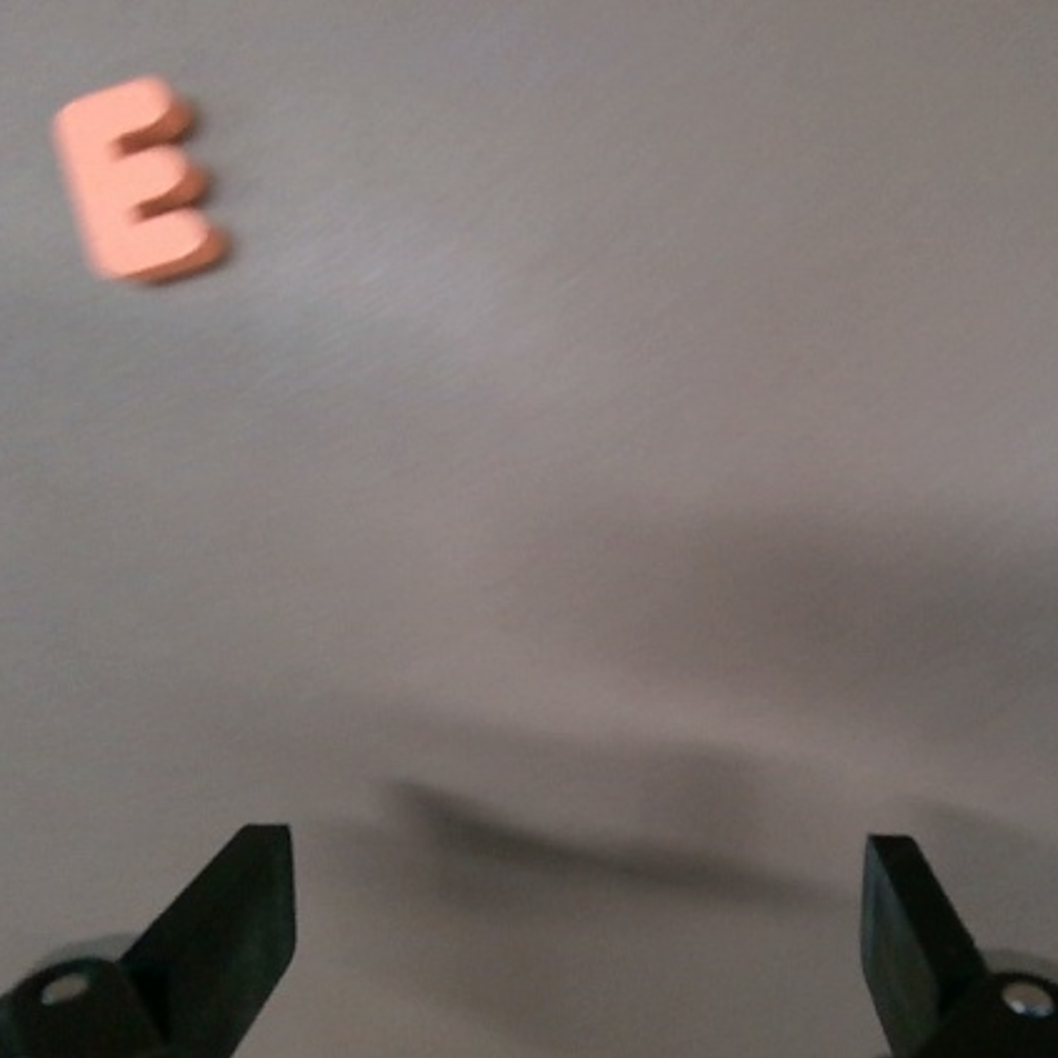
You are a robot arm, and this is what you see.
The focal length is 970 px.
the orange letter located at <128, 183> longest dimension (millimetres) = 34
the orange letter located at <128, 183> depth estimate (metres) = 0.172
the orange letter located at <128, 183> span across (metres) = 0.023
